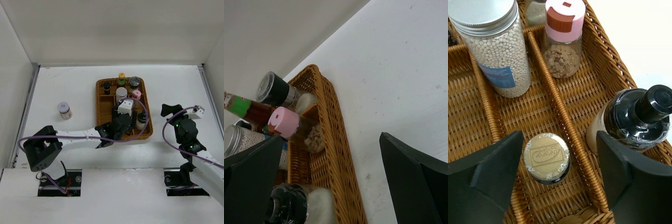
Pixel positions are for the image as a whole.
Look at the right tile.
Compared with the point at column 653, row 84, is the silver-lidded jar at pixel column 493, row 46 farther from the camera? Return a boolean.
false
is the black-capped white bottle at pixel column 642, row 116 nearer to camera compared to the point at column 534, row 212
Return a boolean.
true
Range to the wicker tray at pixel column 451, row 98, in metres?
0.278 m
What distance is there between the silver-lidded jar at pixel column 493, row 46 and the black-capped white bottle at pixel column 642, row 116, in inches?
5.7 in
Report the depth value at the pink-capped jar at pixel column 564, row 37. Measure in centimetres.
22.0 cm
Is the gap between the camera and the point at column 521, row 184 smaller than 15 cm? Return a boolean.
false
